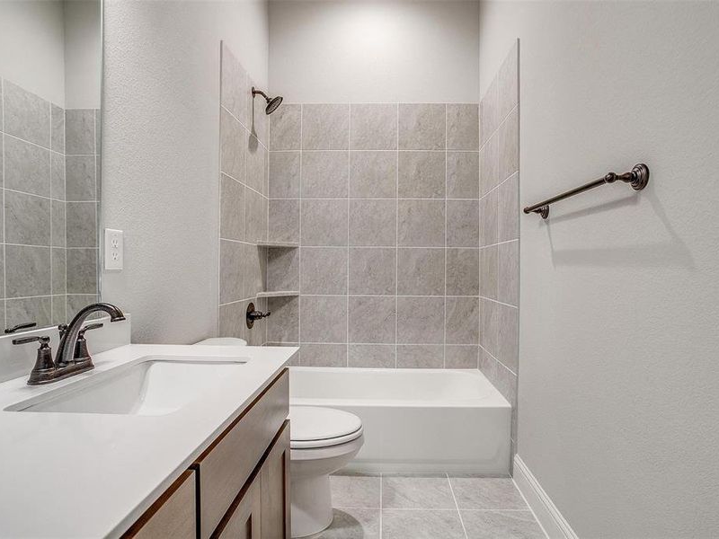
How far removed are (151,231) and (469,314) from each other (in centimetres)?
198

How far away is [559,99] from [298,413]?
1563 millimetres

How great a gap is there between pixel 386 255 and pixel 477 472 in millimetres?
1360

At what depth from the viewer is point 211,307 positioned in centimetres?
204

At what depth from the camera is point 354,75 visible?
114 inches

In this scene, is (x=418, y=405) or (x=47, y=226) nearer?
(x=47, y=226)

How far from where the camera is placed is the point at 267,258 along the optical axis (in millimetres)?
2914

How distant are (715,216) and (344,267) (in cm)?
222

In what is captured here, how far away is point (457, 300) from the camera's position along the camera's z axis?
285cm

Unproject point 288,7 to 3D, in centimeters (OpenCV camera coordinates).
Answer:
(-46, -170, 291)

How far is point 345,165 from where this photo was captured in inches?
113

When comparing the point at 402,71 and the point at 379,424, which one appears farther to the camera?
the point at 402,71

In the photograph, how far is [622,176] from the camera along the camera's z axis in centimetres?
108

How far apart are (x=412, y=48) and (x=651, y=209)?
228 centimetres

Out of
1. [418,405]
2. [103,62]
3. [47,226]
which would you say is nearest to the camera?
[47,226]

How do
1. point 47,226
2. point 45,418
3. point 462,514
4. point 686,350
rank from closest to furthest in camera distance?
point 45,418
point 686,350
point 47,226
point 462,514

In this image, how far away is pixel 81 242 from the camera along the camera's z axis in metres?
1.19

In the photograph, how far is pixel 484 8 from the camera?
8.96 ft

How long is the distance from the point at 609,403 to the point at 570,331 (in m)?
0.31

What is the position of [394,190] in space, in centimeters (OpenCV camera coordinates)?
(23, -51, 287)

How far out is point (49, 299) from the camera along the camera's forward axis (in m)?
1.09

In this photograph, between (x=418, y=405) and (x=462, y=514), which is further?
(x=418, y=405)

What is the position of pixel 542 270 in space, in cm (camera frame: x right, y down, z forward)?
(72, 0, 173)
